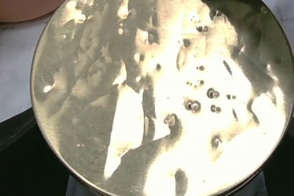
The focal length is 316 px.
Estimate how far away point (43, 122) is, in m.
0.088
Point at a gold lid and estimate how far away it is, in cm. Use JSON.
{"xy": [161, 85], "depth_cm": 9.4}
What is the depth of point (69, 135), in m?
0.087
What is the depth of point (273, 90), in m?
0.097
